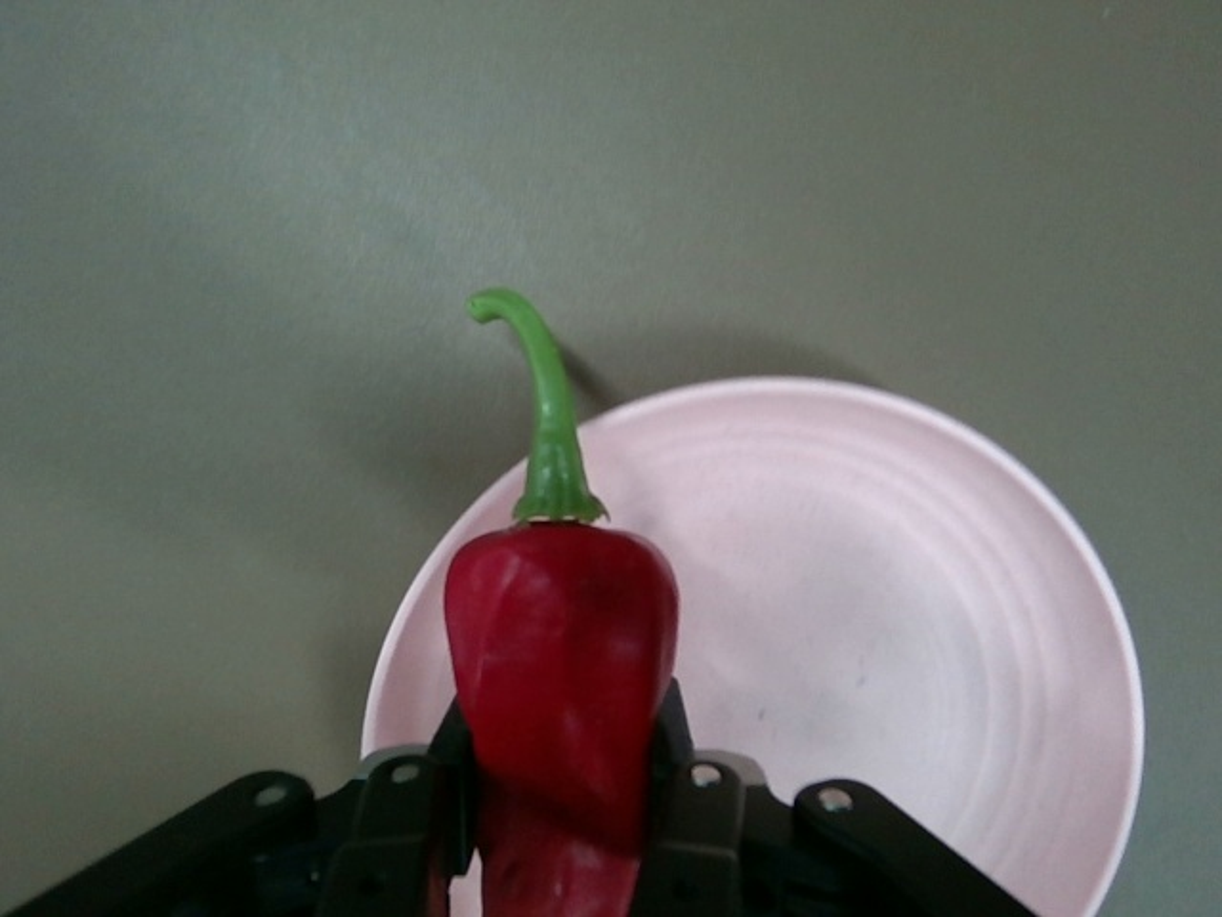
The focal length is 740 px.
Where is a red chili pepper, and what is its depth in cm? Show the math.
Location: (562, 606)
Opposite edges: (445, 603), (676, 603)
Size in pixels = 676 − 445 = 231 px
Actual size ≈ 3.9 cm
Depth = focal length × actual size / size in pixels = 740 × 3.9 / 231 = 12.5 cm
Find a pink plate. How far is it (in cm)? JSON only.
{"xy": [905, 629], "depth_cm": 20.2}
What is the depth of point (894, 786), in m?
0.21
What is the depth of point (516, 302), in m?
0.19
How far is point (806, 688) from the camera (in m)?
0.20
